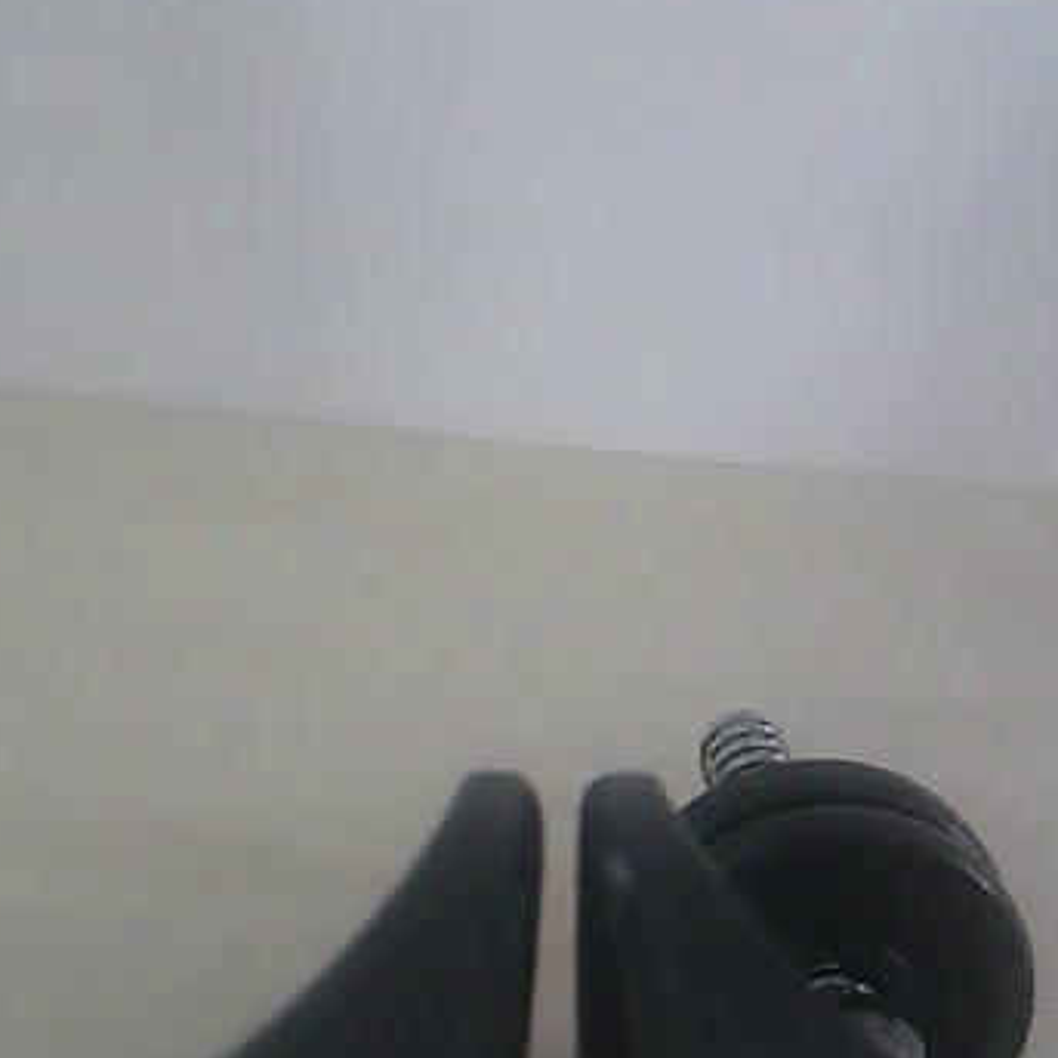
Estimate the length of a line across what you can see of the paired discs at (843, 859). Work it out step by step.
Actual size ≈ 10.0 cm
Endpoints: (709, 724), (1025, 1041)
Size in pixels = sqrt((1025 - 709)^2 + (1041 - 724)^2) = 448 px
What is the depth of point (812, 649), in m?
0.518
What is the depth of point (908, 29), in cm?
57.5
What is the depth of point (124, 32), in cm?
58.9
